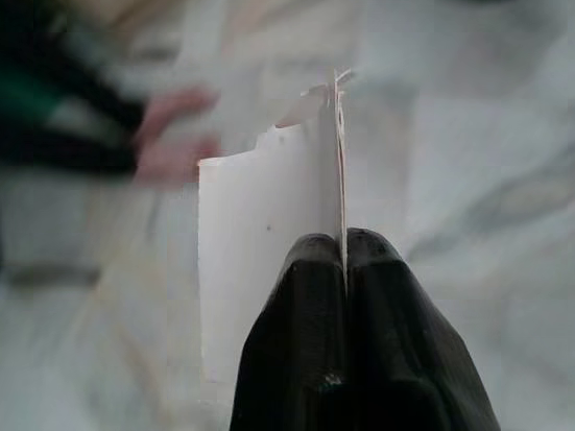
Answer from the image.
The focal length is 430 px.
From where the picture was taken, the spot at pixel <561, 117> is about 772 mm away.
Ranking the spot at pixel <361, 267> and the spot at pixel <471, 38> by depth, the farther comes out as the spot at pixel <471, 38>.
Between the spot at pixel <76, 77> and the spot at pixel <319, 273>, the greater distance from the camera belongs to the spot at pixel <76, 77>.
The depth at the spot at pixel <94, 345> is 917 mm.
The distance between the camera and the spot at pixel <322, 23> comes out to 922 mm.
